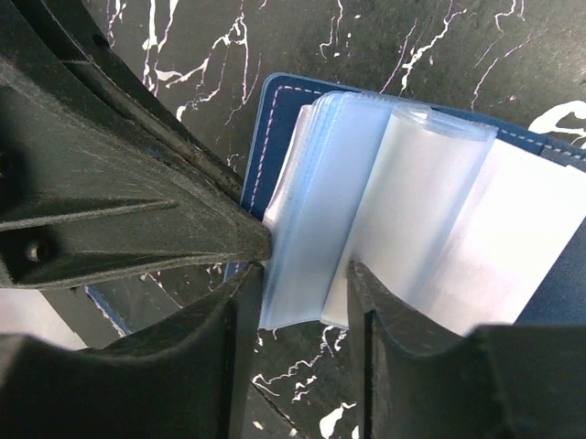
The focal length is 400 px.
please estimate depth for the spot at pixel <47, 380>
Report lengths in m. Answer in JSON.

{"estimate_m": 0.037}

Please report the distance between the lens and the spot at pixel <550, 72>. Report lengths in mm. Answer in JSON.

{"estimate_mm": 126}

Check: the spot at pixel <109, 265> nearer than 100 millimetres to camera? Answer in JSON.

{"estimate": false}

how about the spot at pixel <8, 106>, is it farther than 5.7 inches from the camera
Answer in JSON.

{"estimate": false}

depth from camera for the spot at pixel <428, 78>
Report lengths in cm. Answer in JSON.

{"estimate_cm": 14.9}

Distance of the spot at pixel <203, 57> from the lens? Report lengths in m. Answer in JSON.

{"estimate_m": 0.212}

